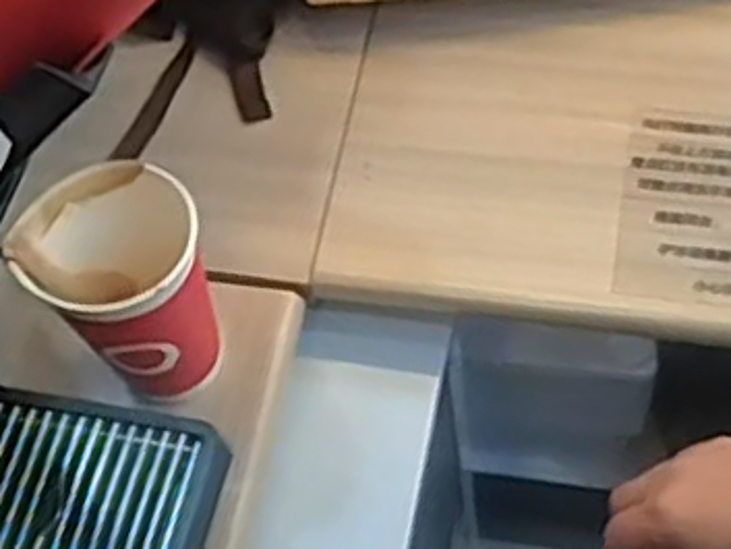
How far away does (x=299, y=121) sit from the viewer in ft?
2.54

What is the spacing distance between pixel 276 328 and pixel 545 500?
78.9 centimetres

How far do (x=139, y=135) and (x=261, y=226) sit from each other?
4.68 inches

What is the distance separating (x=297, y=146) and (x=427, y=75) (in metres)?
0.10

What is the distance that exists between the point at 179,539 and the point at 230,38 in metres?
0.34

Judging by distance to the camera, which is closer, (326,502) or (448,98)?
(326,502)

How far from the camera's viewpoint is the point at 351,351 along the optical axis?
74.9 cm

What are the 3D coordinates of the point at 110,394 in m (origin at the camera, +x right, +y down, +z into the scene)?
(-0.147, 0.070, 0.703)

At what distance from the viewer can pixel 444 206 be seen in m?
0.73

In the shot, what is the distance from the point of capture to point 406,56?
2.599 ft

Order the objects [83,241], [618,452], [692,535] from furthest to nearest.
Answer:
[618,452]
[83,241]
[692,535]

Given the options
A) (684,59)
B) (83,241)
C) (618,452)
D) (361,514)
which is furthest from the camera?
(618,452)

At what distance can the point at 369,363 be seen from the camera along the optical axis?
74.9 centimetres

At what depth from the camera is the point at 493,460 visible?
4.507ft

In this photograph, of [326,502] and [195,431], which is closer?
[195,431]

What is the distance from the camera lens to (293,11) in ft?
2.57

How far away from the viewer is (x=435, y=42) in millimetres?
793

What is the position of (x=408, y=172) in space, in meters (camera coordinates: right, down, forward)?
(0.028, -0.064, 0.749)

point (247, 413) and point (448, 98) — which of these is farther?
point (448, 98)

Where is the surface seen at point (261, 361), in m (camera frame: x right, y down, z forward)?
(-0.060, 0.051, 0.698)

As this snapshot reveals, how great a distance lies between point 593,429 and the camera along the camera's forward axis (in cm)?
124.3

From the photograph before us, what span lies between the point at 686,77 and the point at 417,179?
0.618ft

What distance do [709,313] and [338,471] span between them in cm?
23.9
